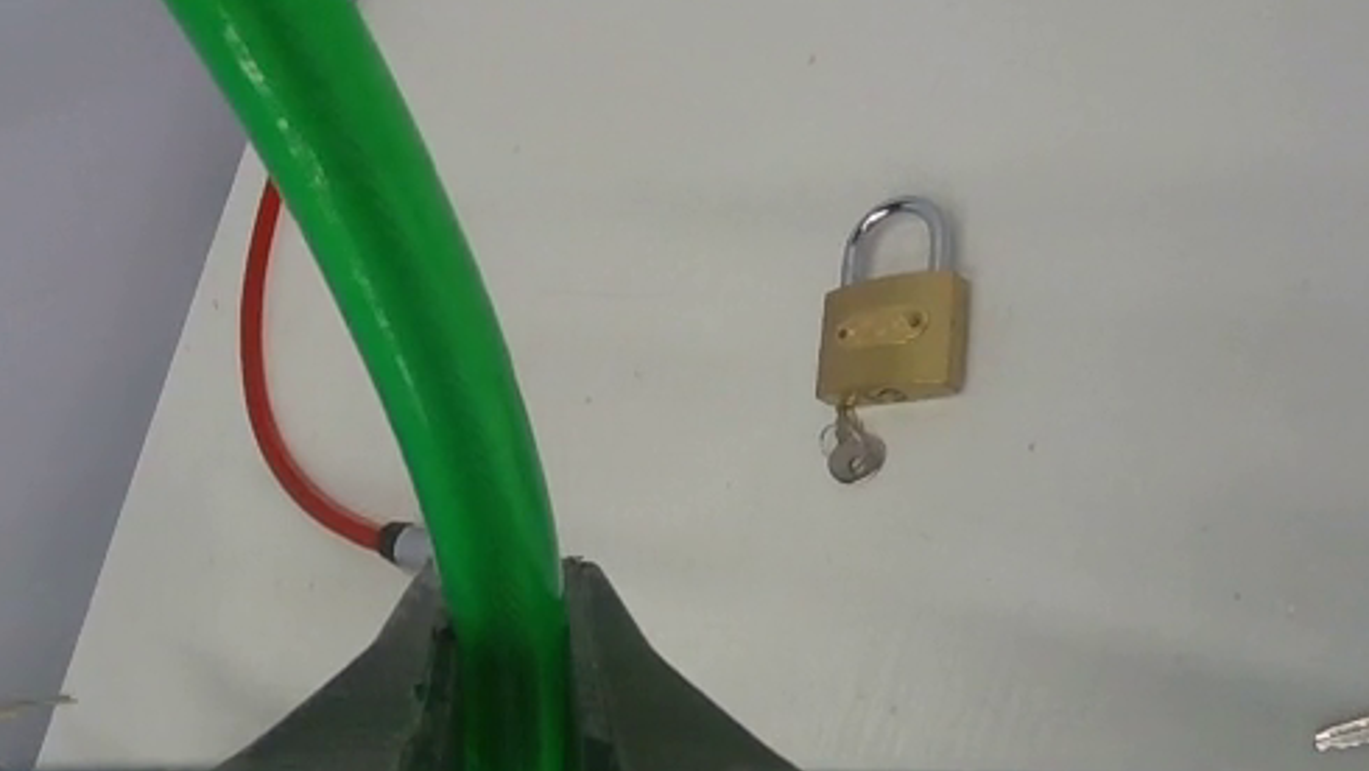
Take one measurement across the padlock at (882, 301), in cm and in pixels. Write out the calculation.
Actual size ≈ 4.8 cm
Opposite edges: (826, 298), (969, 306)
Size in the image = √((969 − 826)² + (306 − 298)²) = 143 px
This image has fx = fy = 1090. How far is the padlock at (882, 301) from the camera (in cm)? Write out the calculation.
Depth = focal length × actual size / size in the image = 1090 × 4.8 / 143 = 36.6 cm
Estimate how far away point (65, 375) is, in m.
0.850
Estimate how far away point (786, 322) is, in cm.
40.7
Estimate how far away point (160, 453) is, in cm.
78.9
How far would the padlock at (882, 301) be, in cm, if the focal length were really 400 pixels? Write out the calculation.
Depth = focal length × actual size / size in the image = 400 × 4.8 / 143 = 13.4 cm
